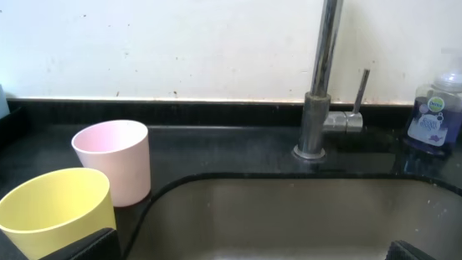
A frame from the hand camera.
**Question:** Is it false that the yellow cup at 57,215 is closer to the camera than the faucet at 321,84?
**Answer:** no

**Question:** If a marble started at the yellow cup at 57,215 and rolled straight toward the right edge of the photo, would it cross the photo's centre line?
**Answer:** yes

**Question:** Which side should I shove the pink cup at 112,159 from, right or left, so it slides out of the frame across the closer side edge?
**Answer:** right

**Question:** If this photo were cut into a left photo and a right photo, which one, left or right, would the faucet at 321,84 mostly be missing from?
**Answer:** left

**Question:** Suppose I flip the picture like a mirror. Where does the pink cup at 112,159 land relative to the faucet at 321,84: left or right?
**Answer:** right

**Question:** Nudging the yellow cup at 57,215 sideways with fingers on its left side in the camera's view: away from the gripper or toward the gripper?
**Answer:** toward the gripper

